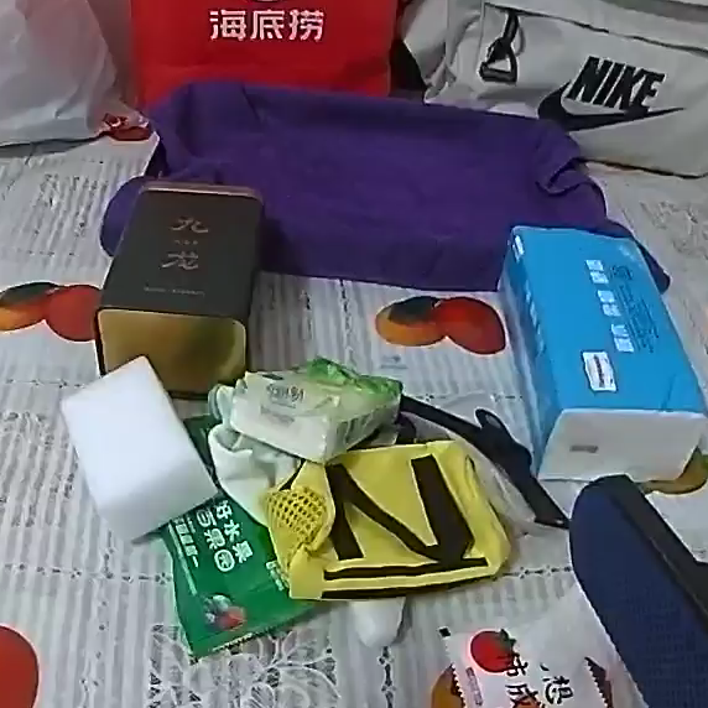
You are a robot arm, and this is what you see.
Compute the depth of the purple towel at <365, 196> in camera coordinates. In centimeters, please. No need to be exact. About 58 cm.
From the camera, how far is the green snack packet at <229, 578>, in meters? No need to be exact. About 0.31 m.
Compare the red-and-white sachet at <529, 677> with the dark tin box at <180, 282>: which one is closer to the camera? The red-and-white sachet.
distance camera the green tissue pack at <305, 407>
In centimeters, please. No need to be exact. About 32 cm.
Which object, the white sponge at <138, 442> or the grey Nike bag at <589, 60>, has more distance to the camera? The grey Nike bag.
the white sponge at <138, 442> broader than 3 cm Yes.
